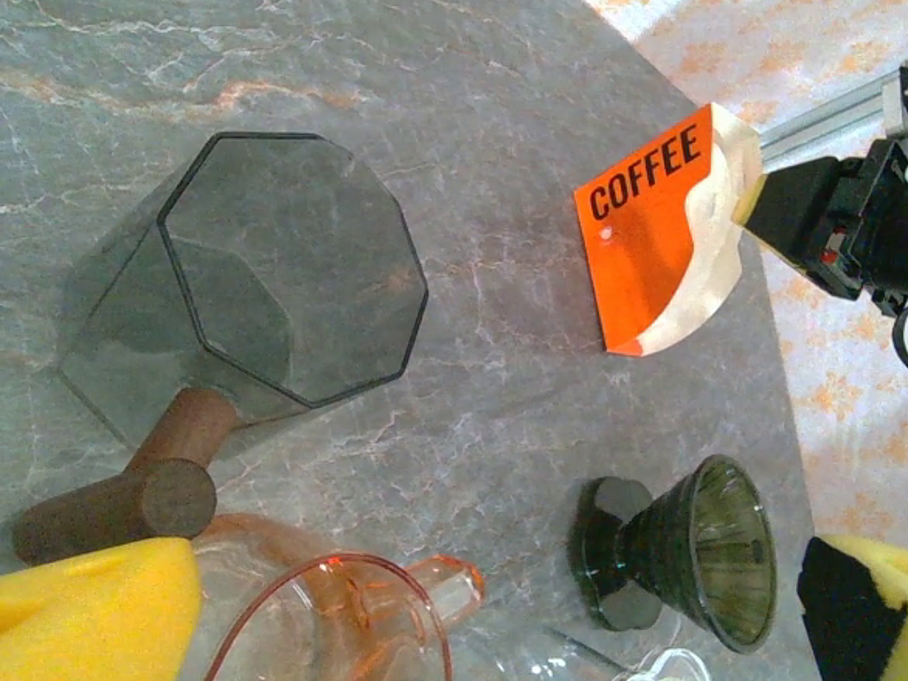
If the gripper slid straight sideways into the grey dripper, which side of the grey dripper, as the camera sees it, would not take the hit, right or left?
Right.
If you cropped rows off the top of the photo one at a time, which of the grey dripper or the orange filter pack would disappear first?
The orange filter pack.
